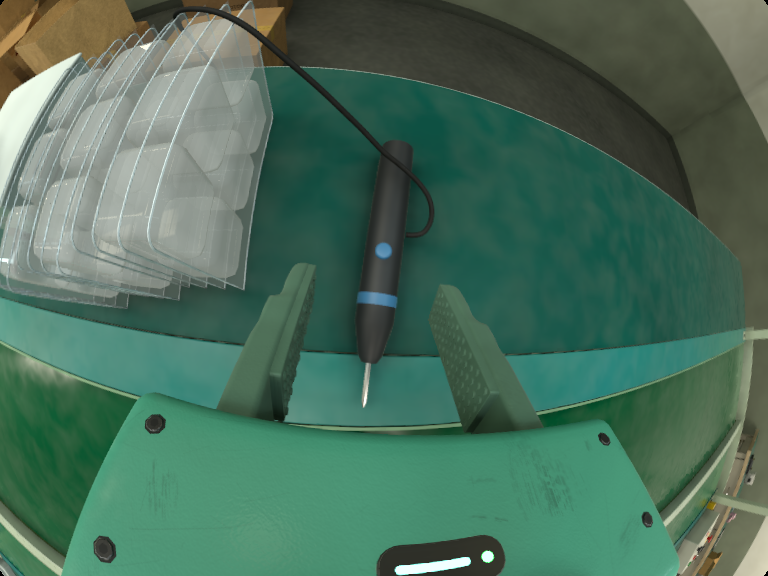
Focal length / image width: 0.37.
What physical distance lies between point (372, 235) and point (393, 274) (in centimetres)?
3.3

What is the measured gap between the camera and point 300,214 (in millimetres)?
225

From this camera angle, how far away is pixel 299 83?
0.241 meters

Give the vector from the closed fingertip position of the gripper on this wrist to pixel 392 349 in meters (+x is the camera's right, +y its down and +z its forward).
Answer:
(0.011, 0.050, 0.079)

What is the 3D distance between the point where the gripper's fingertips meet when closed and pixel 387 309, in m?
0.057

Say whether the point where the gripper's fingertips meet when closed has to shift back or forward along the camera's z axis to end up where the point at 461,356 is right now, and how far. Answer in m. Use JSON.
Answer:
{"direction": "back", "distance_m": 0.044}

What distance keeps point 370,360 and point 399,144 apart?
0.568 feet

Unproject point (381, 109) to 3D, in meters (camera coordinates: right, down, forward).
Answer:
(-0.003, -0.181, 0.252)

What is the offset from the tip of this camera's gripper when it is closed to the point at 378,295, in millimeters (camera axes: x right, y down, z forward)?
(1, 6, 53)

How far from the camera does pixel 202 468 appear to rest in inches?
1.23

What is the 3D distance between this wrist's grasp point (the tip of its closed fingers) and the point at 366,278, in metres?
0.059

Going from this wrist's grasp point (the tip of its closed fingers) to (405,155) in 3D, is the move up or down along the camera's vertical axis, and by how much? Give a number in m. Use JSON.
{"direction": "up", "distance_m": 0.108}

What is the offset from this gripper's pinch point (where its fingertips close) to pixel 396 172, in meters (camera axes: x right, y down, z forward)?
(0.014, -0.090, 0.068)

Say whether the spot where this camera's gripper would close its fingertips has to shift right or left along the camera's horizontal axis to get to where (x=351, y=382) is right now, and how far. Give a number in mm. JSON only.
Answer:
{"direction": "left", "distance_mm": 20}

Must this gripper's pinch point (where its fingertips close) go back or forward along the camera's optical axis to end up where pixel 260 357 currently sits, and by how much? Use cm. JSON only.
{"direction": "back", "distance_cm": 7.5}

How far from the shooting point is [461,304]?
0.122 m

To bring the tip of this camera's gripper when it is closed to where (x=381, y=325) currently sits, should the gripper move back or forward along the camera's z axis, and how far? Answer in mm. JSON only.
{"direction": "forward", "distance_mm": 52}

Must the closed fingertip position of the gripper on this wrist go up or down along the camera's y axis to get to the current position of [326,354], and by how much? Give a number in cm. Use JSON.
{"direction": "down", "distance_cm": 5.2}

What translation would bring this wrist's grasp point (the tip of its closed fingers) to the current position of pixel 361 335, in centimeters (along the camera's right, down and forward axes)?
(-1.1, 3.4, 5.4)

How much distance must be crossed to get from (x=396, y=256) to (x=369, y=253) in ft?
0.065
